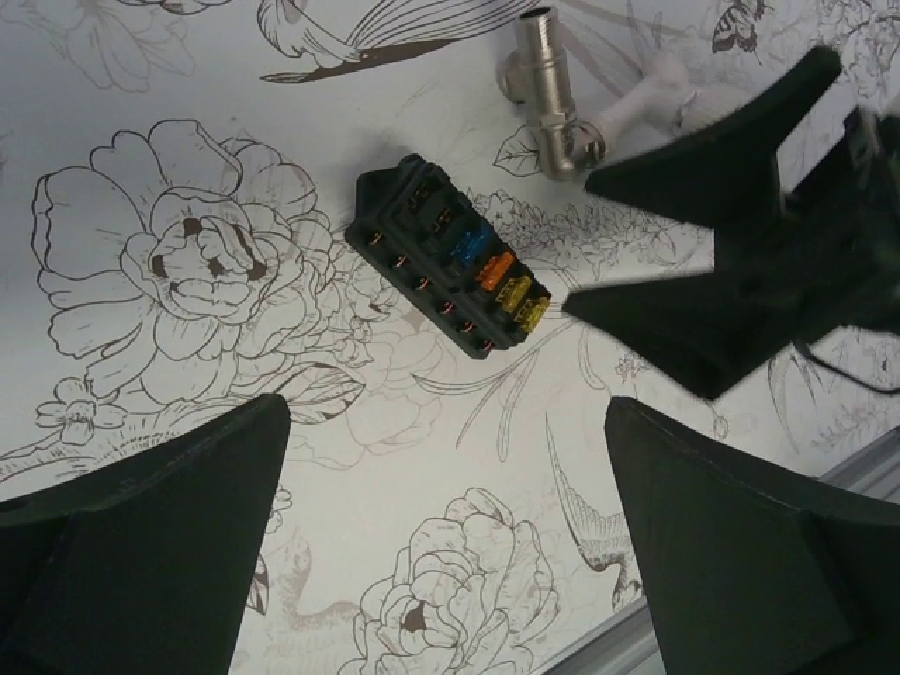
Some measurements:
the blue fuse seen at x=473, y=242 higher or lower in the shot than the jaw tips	higher
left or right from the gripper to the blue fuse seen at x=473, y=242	right
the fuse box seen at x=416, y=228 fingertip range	0.104m
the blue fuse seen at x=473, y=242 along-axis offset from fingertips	0.103m
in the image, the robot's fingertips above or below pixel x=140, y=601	above
